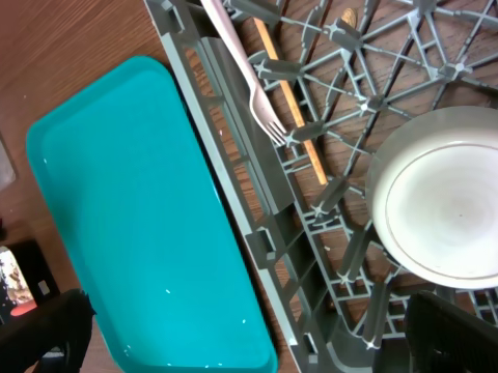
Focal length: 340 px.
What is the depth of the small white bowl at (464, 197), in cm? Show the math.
Actual size ≈ 10.9 cm
Edge pixels: (455, 107), (481, 289)
Apparent size = √((481 − 455)² + (289 − 107)²) = 184 px
Depth = focal length × actual size / apparent size = 340 × 10.9 / 184 = 20.1 cm
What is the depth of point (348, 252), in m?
0.270
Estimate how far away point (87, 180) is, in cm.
47.2
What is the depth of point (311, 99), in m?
0.296
